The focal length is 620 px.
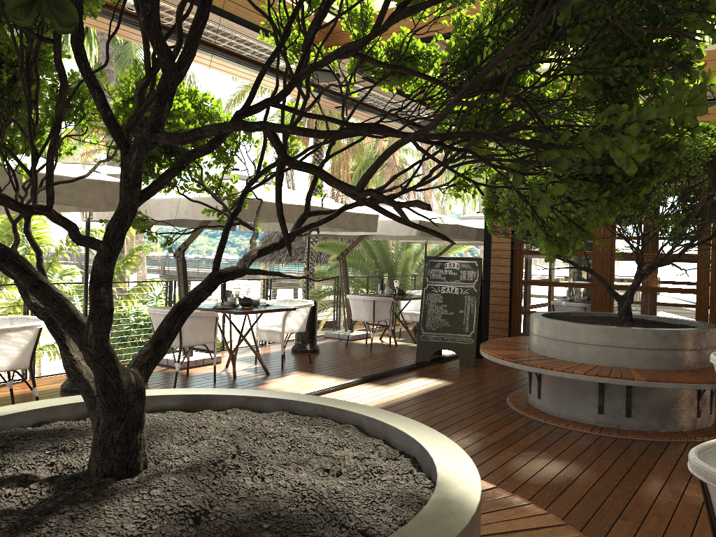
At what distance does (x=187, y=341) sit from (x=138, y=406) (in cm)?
487

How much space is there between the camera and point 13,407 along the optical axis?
204cm

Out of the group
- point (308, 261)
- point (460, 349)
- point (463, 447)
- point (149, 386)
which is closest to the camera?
point (463, 447)

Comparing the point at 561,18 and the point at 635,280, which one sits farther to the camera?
the point at 635,280

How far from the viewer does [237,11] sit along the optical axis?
4.28 meters

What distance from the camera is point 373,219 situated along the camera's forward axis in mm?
7329

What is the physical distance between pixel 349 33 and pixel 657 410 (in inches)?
155

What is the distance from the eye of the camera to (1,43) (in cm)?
234

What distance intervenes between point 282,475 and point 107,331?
1.78 ft

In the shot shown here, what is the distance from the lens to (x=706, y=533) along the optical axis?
320 centimetres

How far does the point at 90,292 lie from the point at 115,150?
3.78 feet

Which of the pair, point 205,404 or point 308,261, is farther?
point 308,261

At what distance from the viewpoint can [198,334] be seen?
631cm

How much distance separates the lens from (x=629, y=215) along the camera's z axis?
454cm

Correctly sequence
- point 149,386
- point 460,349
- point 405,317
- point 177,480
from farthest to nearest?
point 405,317
point 460,349
point 149,386
point 177,480

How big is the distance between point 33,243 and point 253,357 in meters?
6.48

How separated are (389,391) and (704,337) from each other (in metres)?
2.90

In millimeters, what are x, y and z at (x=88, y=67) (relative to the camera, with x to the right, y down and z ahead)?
(-428, -300, 984)

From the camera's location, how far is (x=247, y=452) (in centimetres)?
165

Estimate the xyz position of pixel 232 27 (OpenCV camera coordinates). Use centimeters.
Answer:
(-89, -163, 442)

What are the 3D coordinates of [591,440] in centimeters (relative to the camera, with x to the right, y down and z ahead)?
(182, 143, 482)

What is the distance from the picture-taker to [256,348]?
712 cm

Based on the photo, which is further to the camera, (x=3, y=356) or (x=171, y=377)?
(x=171, y=377)
